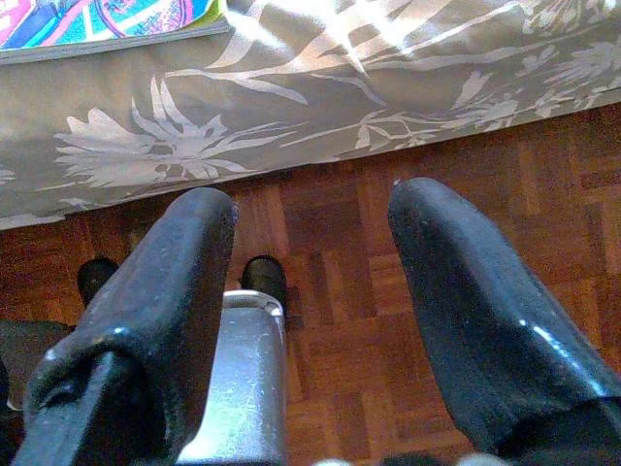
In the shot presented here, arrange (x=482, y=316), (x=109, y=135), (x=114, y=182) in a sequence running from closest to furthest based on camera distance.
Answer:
(x=482, y=316) < (x=109, y=135) < (x=114, y=182)

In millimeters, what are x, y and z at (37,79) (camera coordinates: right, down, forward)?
(-176, -97, 253)

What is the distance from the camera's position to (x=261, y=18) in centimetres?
25.3

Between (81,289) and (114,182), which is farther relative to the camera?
(81,289)

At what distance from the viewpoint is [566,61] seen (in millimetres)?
371

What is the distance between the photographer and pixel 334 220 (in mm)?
691

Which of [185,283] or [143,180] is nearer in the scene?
[185,283]

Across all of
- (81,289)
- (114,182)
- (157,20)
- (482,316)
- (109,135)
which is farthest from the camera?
(81,289)

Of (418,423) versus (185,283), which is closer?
(185,283)

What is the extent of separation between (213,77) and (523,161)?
609 mm

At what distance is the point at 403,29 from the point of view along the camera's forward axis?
0.28 m

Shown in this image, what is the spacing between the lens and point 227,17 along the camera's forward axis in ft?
0.81

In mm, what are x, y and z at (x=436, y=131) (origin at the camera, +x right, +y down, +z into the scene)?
(162, -122, 487)

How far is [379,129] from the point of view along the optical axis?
17.47 inches

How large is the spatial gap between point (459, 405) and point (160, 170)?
398 mm

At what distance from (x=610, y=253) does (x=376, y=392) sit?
0.51 meters

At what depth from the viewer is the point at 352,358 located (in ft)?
2.34

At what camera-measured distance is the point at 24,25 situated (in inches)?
8.90

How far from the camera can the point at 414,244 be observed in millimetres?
87

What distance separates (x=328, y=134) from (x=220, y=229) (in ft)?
1.15

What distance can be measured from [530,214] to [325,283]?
0.39 metres

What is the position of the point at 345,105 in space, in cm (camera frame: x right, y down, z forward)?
(3.6, -11.4, 35.9)

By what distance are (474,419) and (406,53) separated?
29.7 cm
